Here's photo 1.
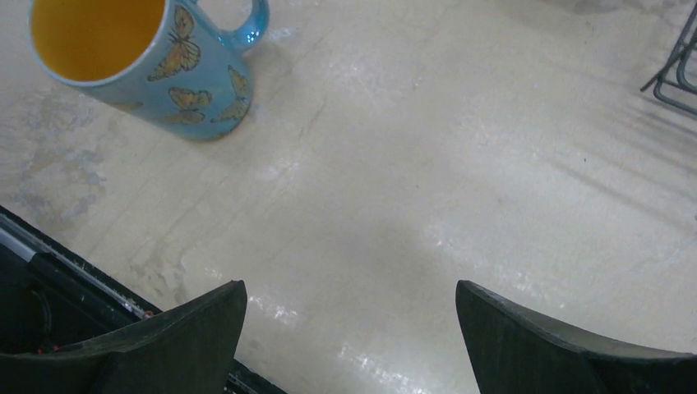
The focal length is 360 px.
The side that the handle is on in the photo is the left.
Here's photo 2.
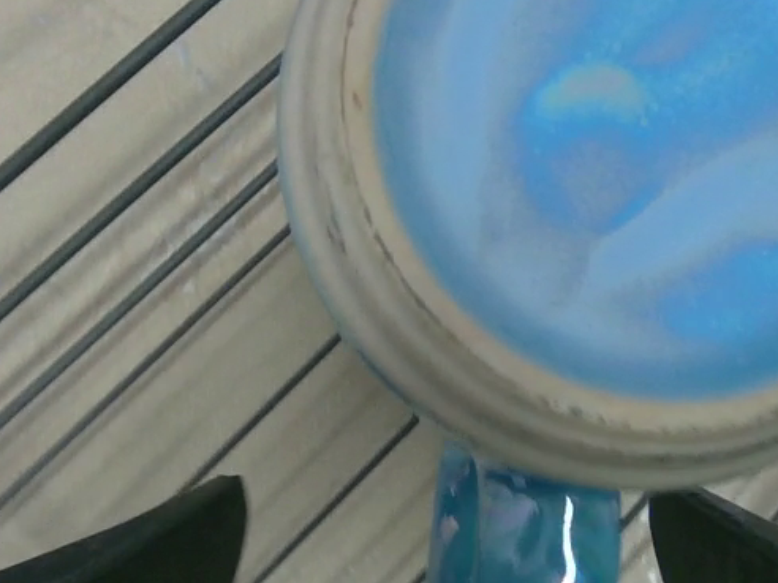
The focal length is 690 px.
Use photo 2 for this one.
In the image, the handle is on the right.
